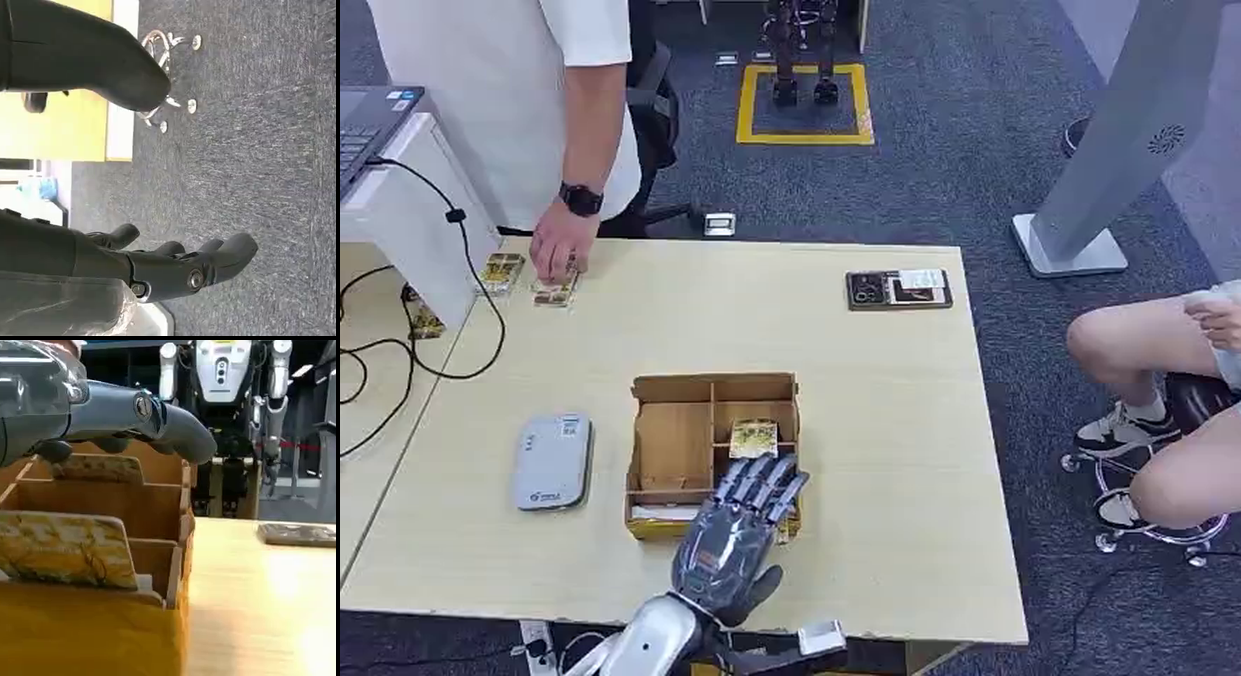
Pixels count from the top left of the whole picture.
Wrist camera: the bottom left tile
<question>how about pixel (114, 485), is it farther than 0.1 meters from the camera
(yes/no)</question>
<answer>Yes.</answer>
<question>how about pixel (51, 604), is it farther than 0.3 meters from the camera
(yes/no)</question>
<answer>No.</answer>
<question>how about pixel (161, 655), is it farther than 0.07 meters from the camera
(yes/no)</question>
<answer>Yes.</answer>
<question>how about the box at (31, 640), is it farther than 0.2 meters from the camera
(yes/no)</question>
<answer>No.</answer>
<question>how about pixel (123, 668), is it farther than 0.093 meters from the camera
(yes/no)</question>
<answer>Yes.</answer>
